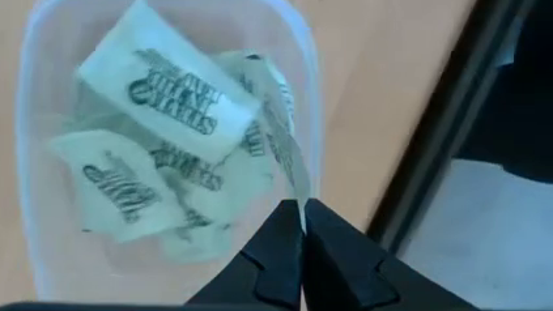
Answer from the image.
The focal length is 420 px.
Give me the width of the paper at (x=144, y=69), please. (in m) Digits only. 0.034
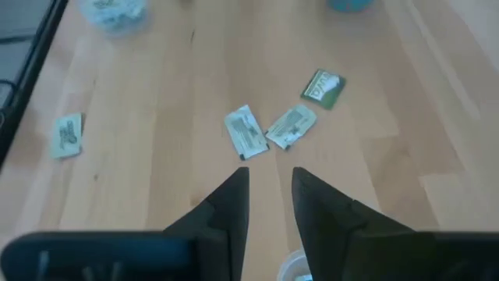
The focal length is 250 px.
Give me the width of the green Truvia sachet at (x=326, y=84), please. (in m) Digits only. 0.039
